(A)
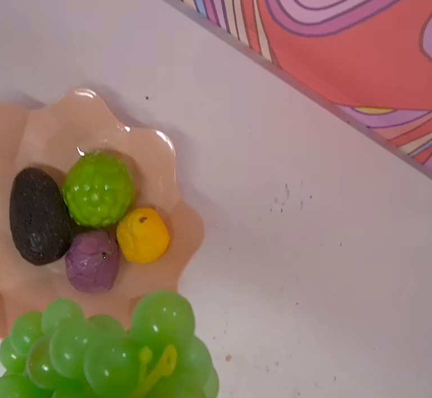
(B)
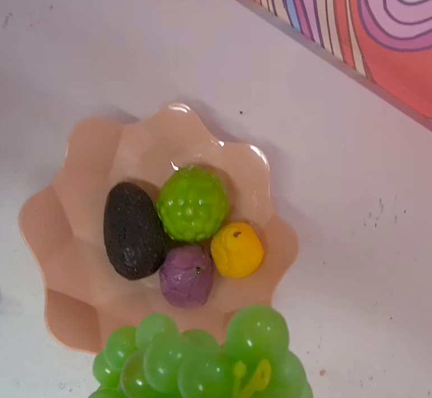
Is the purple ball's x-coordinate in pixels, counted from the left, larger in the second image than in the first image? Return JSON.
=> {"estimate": "yes"}
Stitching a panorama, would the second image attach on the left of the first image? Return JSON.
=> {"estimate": "yes"}
